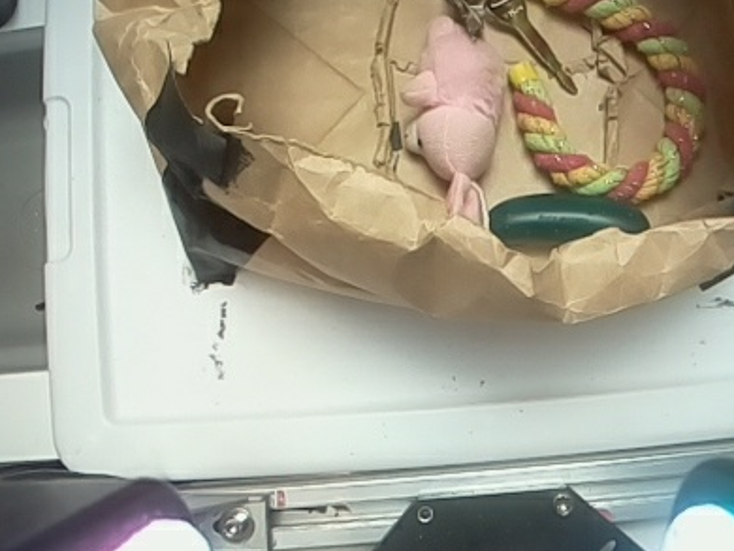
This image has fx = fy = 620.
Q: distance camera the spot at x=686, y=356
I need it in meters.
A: approx. 0.276m
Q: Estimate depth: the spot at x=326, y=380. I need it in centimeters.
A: approx. 29.3cm
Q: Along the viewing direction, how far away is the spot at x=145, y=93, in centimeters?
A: approx. 21.2cm
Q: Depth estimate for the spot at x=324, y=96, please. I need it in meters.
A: approx. 0.305m
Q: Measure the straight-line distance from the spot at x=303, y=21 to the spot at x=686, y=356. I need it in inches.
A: approx. 9.6in
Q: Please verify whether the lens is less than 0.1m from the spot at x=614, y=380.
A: no
